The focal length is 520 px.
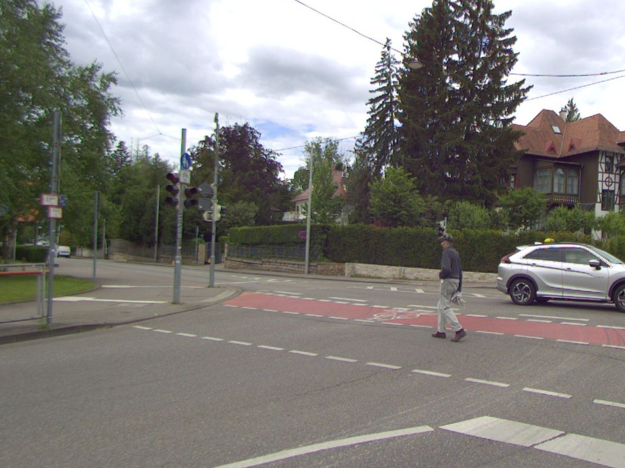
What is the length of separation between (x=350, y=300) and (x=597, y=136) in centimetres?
4493

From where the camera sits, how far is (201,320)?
10533 mm

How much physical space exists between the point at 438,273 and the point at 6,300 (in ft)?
33.4

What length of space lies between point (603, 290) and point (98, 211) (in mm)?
20543

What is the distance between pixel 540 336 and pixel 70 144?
19.5 meters

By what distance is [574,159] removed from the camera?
48.8 metres

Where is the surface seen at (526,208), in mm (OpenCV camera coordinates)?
(14728, -1741, 34246)

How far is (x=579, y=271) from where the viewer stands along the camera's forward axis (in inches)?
481

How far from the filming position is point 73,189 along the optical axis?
20427 millimetres

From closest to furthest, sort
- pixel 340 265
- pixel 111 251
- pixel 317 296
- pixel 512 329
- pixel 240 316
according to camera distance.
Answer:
pixel 512 329 → pixel 240 316 → pixel 317 296 → pixel 340 265 → pixel 111 251

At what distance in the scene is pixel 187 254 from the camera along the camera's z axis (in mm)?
53712

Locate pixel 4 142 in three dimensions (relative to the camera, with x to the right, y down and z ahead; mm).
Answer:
(-10096, -2936, 19260)

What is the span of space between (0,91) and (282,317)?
593 inches

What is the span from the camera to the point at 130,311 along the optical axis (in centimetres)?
1161

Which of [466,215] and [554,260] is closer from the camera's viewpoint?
[554,260]

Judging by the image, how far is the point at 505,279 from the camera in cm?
1363

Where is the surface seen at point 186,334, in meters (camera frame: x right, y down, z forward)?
(-2.03, 1.59, 8.97)

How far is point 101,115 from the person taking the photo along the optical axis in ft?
74.8

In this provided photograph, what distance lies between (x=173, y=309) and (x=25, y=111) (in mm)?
11713

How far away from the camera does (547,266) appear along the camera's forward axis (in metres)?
12.8

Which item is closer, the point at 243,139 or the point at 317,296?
the point at 317,296

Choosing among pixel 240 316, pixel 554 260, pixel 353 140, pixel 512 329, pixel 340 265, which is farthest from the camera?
pixel 353 140

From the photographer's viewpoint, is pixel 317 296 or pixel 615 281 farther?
pixel 317 296
